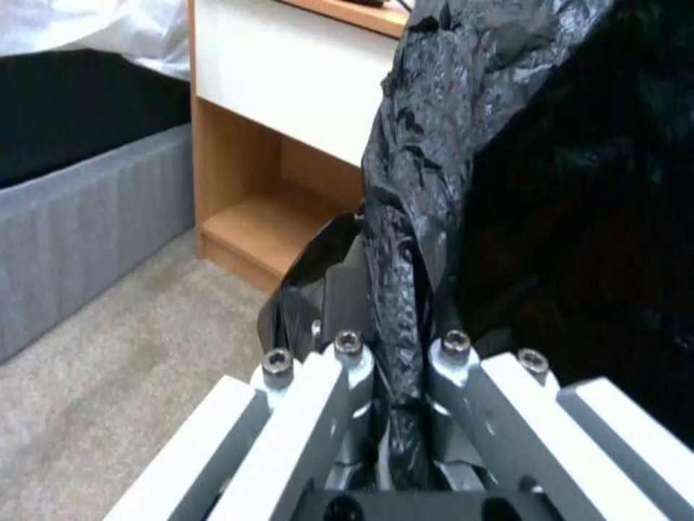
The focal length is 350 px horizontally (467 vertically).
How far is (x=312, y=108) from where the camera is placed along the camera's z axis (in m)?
0.545

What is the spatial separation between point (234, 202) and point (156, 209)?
167 mm

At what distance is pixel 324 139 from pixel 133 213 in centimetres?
41.5

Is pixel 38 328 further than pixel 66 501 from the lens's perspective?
Yes

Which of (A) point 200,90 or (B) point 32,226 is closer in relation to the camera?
(B) point 32,226

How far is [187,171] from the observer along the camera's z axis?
80.3cm

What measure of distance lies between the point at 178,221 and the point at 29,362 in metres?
0.342

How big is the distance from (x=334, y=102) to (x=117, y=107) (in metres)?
0.409

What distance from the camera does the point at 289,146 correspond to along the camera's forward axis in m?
0.946

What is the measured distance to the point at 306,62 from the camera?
523mm

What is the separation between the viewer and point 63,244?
57.9 cm

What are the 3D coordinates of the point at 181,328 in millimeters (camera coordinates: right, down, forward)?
(-301, 95, 648)

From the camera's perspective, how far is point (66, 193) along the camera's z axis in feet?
1.857

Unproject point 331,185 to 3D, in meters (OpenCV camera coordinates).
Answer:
(-0.039, -0.147, 0.943)

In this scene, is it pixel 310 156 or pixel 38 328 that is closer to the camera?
pixel 38 328

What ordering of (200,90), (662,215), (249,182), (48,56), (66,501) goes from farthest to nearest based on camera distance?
1. (249,182)
2. (200,90)
3. (48,56)
4. (66,501)
5. (662,215)

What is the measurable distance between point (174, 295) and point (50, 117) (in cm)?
29.3

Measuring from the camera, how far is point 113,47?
0.563 metres

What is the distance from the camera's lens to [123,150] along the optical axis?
66.4 centimetres

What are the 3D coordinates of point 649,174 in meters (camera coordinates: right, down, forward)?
(0.142, -0.030, 0.164)

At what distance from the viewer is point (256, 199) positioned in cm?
87.6

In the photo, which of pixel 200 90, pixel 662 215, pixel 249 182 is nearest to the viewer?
pixel 662 215

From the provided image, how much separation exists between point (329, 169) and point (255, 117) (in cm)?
34.7
